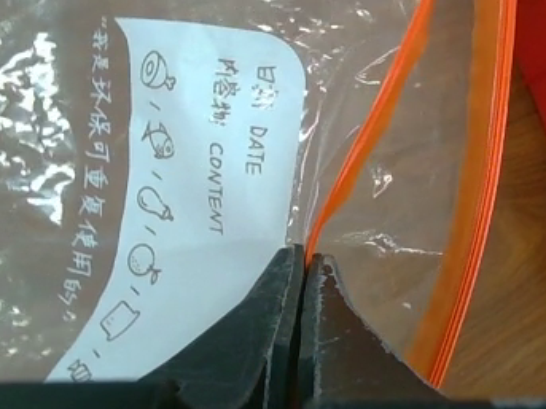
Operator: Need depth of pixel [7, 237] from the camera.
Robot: I'd say 8.0 in.
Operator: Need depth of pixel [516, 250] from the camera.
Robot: I'd say 15.0 in.
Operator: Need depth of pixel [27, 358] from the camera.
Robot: I'd say 7.8 in.
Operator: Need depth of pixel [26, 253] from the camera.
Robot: I'd say 8.0 in.
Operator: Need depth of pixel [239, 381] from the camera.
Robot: I'd say 3.1 in.
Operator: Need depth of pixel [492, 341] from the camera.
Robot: I'd say 14.3 in.
